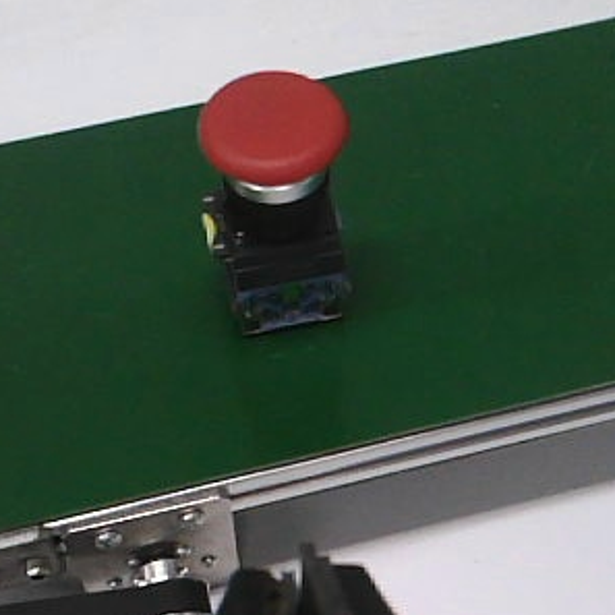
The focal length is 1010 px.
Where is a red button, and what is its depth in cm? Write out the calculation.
Position in the image: (276, 125)
Opposite edges: (199, 129), (346, 129)
Apparent size = 346 − 199 = 147 px
True size ≈ 3.8 cm
Depth = focal length × true size ÷ apparent size = 1010 × 3.8 ÷ 147 = 26.1 cm
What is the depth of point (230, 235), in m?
0.285
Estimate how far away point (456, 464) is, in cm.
35.0
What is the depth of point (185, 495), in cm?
29.1
